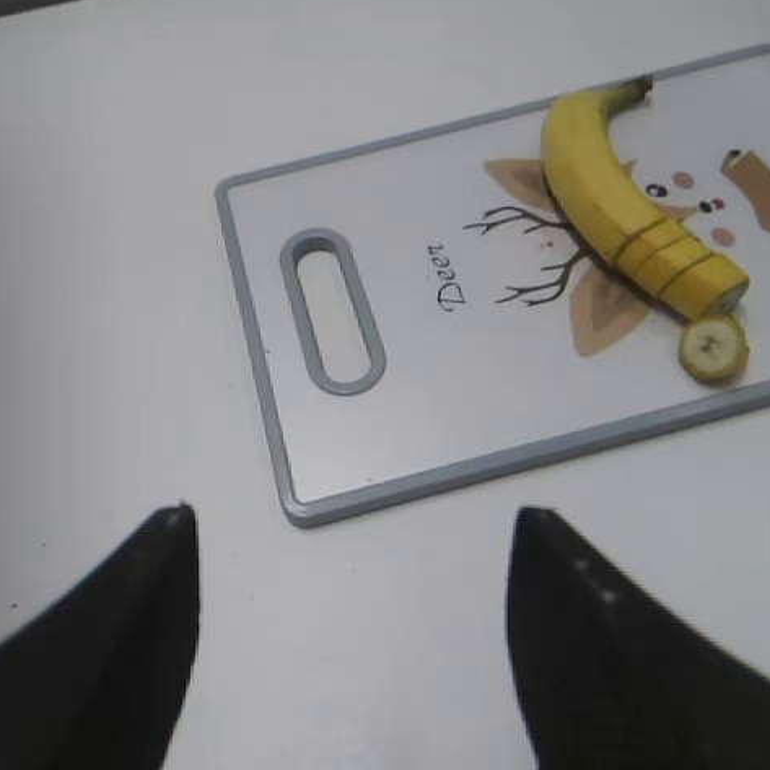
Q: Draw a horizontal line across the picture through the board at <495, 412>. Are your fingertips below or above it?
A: below
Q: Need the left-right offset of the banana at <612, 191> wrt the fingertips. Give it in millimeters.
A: right by 134
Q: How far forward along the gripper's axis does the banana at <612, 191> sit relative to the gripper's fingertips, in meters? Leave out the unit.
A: 0.299
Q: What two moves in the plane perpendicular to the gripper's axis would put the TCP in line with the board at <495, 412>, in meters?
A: right by 0.072, down by 0.087
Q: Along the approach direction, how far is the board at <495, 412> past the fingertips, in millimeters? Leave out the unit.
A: 237
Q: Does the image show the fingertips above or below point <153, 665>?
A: above
